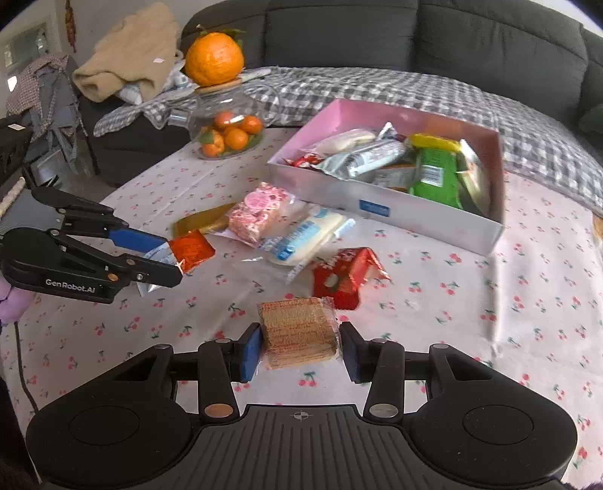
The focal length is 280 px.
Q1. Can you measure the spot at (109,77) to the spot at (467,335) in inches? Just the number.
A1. 48.7

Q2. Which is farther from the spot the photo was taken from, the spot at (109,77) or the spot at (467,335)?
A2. spot at (109,77)

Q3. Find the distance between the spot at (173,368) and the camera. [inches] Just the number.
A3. 3.1

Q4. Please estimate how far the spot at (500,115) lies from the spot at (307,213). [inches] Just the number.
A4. 17.2

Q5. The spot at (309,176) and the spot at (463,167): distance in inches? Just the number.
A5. 6.5

